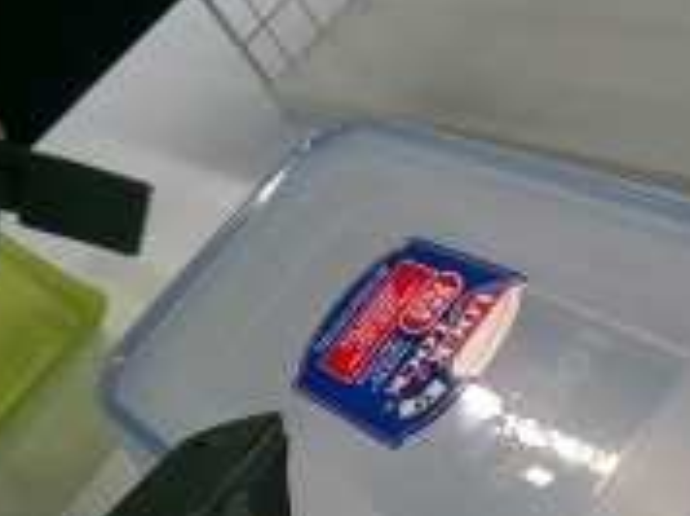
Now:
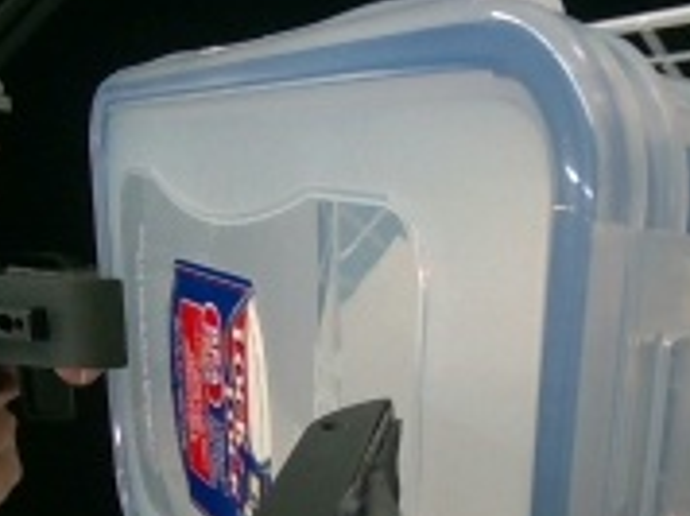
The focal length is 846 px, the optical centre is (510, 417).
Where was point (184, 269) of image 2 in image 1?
moved
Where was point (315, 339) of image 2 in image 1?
moved
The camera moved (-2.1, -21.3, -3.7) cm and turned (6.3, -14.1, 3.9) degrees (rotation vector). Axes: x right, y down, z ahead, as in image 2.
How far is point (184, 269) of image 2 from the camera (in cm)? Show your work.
Match in image 1: it moved, so can't triangulate
Depth by eye ≈ 20.2 cm
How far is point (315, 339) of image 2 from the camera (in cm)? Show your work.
Match in image 1: it moved, so can't triangulate
Depth by eye ≈ 14.0 cm
